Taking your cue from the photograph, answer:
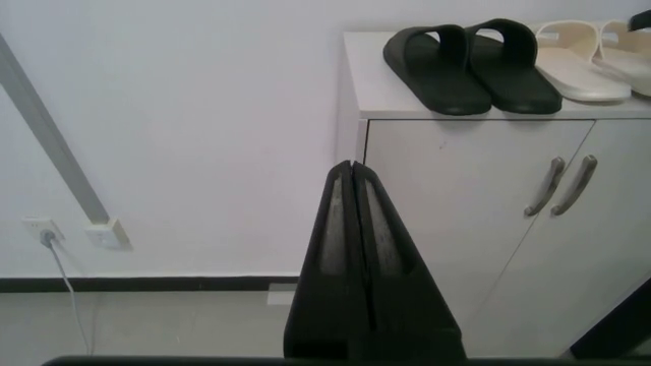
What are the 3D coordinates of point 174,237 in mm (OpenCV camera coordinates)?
(-360, 122, 806)

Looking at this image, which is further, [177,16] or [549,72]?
[177,16]

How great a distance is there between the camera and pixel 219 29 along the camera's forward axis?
0.51 m

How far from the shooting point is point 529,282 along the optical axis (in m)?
0.52

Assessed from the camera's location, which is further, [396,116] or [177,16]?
[177,16]

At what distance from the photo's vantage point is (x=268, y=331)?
873 millimetres

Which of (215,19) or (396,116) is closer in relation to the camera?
(396,116)

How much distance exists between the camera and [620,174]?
1.236 feet

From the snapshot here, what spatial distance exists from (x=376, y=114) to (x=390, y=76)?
8.5cm

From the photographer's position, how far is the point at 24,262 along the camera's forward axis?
853 millimetres

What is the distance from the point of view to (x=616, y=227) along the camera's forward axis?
439mm

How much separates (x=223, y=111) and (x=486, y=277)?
518 mm

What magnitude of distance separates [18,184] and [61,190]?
81 millimetres

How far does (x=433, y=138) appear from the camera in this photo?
0.33m

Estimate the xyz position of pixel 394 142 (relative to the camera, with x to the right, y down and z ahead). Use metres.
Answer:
(0.071, -0.044, 0.327)

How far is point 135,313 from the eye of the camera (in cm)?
89.3

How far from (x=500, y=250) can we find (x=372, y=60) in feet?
1.03
